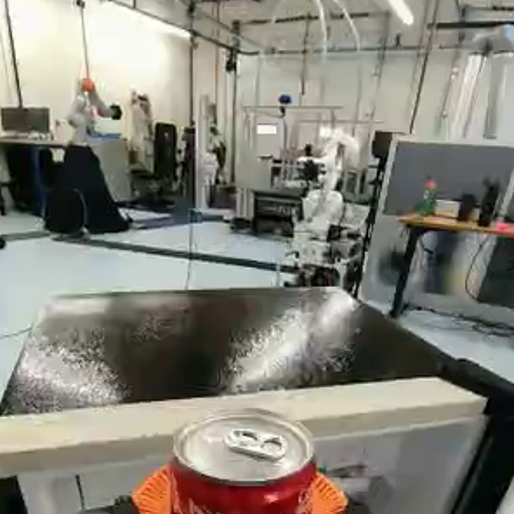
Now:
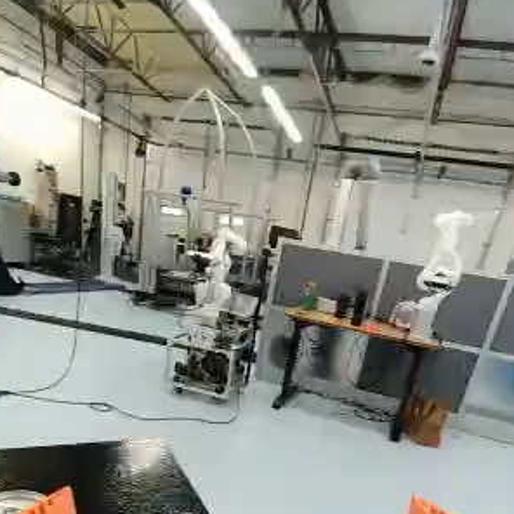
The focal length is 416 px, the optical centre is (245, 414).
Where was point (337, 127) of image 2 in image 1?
[458, 0]
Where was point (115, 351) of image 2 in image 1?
[222, 276]
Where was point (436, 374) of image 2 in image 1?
out of view
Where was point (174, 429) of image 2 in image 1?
hidden
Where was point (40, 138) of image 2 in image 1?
[133, 65]
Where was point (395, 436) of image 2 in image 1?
out of view
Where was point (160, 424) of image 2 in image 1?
hidden
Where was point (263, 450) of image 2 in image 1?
hidden
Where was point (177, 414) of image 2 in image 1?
hidden
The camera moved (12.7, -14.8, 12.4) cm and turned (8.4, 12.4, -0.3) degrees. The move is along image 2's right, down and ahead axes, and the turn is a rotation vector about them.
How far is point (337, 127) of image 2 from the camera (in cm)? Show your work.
Match in image 1: (458, 0)
Lens distortion: too large to triangulate
Depth by eye ≈ 702.4 cm
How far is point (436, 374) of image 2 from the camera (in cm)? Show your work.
Match in image 1: out of view, so can't triangulate
Depth by eye ≈ 327.2 cm
